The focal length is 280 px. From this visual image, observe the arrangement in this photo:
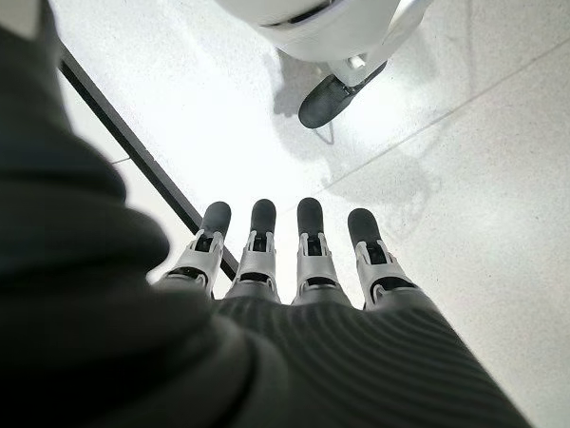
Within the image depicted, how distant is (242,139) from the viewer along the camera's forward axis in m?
0.60

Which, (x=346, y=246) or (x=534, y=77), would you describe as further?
(x=346, y=246)

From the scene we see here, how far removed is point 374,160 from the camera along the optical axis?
57.5 cm

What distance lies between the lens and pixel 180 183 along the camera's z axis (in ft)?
2.18

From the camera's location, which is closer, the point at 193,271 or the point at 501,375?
the point at 193,271

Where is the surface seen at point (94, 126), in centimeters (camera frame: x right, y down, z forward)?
(-36.5, -16.7, 51.6)

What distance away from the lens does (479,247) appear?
60.4cm

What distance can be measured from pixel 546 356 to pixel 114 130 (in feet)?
3.51

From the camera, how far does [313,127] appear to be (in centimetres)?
56.6

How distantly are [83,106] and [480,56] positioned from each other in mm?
712

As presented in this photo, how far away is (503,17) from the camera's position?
1.496 ft

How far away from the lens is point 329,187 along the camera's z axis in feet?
2.00

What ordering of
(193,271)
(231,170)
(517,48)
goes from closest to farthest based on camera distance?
(193,271), (517,48), (231,170)

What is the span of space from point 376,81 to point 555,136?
0.31 meters

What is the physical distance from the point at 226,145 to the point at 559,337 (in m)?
0.84

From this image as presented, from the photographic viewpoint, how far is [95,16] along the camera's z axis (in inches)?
21.70

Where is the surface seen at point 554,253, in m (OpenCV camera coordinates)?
(0.519, 0.076, 0.579)

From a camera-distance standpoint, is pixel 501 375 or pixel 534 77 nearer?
pixel 534 77

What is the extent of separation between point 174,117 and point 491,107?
60.5cm

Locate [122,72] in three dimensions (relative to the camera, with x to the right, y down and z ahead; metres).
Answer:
(-0.353, -0.307, 0.587)

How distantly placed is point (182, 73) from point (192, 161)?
0.18m

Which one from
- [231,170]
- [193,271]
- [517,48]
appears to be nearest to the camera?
[193,271]

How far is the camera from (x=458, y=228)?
0.60 meters
